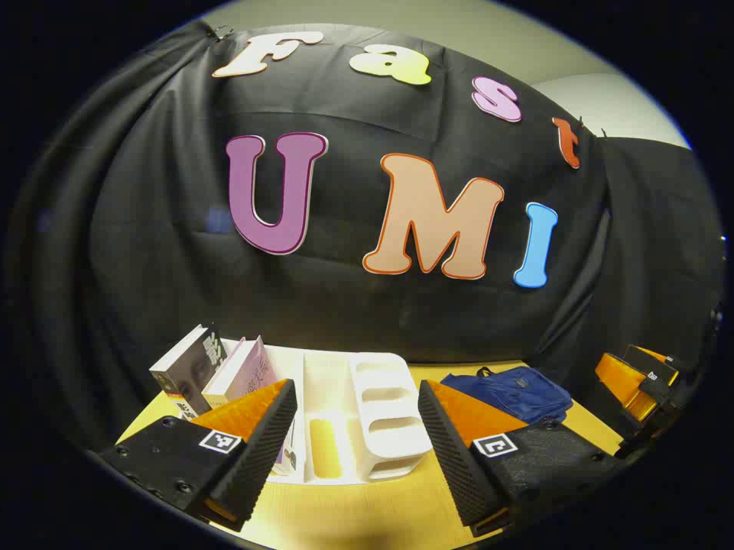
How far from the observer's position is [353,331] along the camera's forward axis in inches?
23.82

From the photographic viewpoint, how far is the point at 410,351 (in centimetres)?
64.5

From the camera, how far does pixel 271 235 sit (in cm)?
48.7

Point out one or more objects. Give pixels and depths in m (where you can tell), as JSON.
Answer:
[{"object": "navy blue schoolbag", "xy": [511, 393]}, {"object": "yellow wooden table", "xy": [363, 512]}, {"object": "pink-covered book", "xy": [247, 370], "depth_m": 0.258}, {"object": "grey-covered book", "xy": [186, 367], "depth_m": 0.216}, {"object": "white desktop bookshelf", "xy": [363, 412], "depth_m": 0.289}]

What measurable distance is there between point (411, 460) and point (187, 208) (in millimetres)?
691

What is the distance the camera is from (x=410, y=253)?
0.544m

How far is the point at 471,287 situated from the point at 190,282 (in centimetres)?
71.9

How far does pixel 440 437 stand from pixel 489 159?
643mm

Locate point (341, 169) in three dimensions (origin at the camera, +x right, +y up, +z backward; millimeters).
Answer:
(-52, 247, -458)

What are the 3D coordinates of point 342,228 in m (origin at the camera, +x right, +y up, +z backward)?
(-0.052, 0.111, -0.505)

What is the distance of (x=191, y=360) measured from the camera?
0.231 meters

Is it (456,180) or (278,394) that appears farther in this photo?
(456,180)

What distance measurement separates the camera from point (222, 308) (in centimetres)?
54.0

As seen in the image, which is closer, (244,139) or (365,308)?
(244,139)

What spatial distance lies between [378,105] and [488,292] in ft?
1.971

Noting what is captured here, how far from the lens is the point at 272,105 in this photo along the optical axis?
1.260 ft

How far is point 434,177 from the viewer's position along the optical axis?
48.2 centimetres

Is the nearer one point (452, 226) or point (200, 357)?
point (200, 357)
